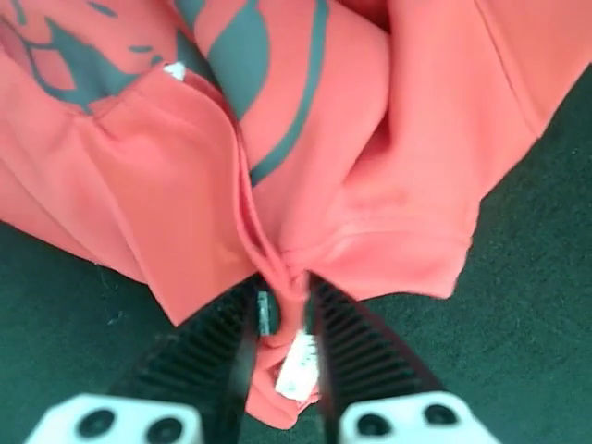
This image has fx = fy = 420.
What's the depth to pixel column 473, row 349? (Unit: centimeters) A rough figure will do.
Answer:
21
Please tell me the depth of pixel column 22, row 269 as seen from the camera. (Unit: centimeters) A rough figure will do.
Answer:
20
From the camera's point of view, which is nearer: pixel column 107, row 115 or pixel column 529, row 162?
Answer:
pixel column 107, row 115
